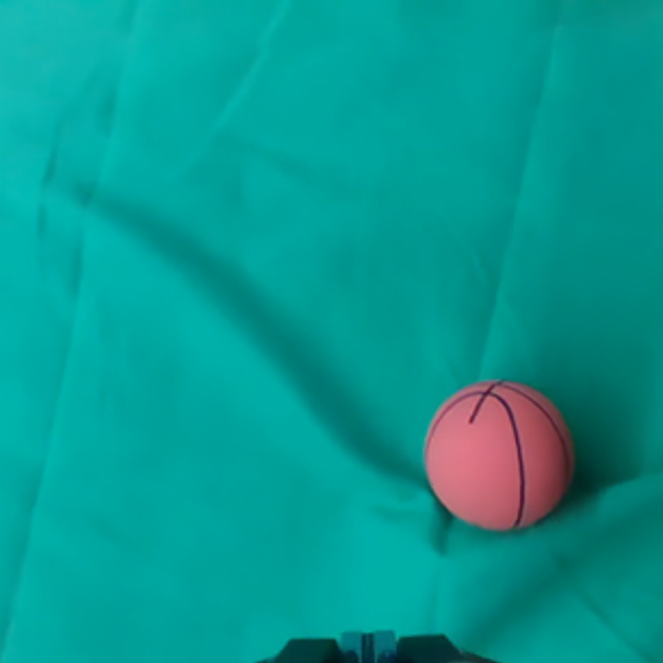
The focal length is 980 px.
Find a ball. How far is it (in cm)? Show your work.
Pixel: (497, 453)
Edge pixels: (425, 456), (573, 456)
Size in the image = 573 - 425 = 148 px
True size ~ 5.8 cm
Depth = focal length * true size / size in the image = 980 * 5.8 / 148 = 38.4 cm
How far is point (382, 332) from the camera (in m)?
0.43
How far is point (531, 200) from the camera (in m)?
0.43
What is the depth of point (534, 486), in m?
0.38
